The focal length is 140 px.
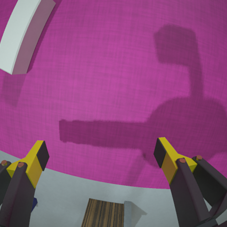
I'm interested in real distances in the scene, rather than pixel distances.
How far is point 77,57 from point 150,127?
92 millimetres

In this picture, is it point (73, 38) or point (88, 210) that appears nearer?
point (73, 38)

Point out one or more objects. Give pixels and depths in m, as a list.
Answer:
- block (22, 35): 0.086 m

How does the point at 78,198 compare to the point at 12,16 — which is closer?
the point at 12,16

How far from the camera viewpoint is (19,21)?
0.082 meters

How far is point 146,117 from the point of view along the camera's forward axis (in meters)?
0.124

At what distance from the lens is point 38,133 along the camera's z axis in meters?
0.136

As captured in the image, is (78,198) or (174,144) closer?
(174,144)

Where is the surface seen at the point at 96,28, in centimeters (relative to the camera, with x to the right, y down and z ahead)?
(-1.3, -7.4, 10.5)

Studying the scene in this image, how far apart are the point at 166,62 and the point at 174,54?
0.037 ft

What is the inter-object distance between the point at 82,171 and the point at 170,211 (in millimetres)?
1897

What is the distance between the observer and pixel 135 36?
10.5cm

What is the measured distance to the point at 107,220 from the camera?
1120 millimetres

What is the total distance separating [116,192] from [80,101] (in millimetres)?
1470

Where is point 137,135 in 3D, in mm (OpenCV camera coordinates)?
(23, 21, 130)

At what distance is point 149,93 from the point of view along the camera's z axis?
4.66 inches

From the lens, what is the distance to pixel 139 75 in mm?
115

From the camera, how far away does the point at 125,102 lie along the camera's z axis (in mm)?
122
